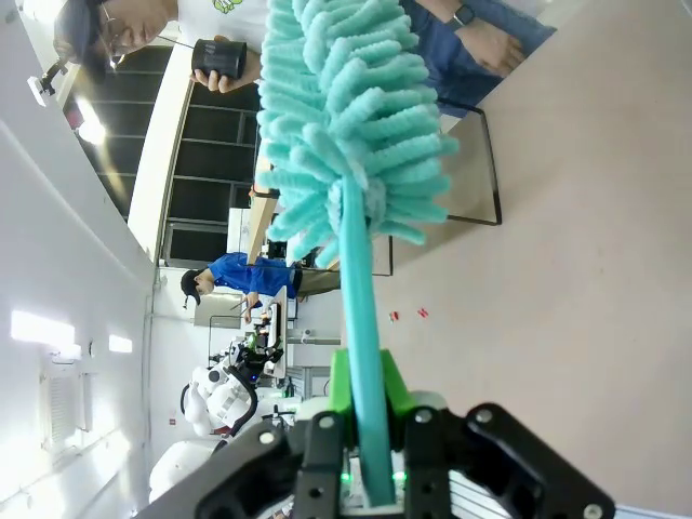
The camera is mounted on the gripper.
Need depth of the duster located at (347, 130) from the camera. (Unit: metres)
0.136 m
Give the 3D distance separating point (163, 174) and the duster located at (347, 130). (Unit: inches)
250.9 in
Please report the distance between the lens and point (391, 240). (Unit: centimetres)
93.6 cm
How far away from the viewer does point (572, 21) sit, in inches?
15.1 in
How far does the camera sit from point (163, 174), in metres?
5.621 m
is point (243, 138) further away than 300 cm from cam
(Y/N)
Y
